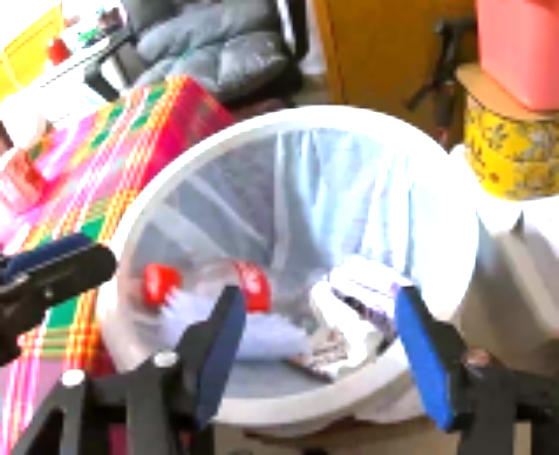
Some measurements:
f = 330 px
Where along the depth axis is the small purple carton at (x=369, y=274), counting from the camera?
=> Roughly 0.274 meters.
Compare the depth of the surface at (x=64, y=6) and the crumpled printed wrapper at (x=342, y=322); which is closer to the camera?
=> The crumpled printed wrapper at (x=342, y=322).
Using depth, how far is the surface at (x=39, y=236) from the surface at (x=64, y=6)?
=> Roughly 1.421 meters.
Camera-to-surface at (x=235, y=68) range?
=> Roughly 0.564 meters.
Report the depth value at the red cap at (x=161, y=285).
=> Roughly 0.209 meters.
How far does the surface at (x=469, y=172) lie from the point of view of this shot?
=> Roughly 0.526 meters.
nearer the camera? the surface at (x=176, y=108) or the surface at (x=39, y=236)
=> The surface at (x=39, y=236).
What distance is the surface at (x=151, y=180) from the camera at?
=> Roughly 0.299 meters.
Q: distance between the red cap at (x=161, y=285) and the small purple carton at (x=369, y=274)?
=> Roughly 0.168 meters.
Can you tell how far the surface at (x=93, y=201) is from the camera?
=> Roughly 0.289 meters.
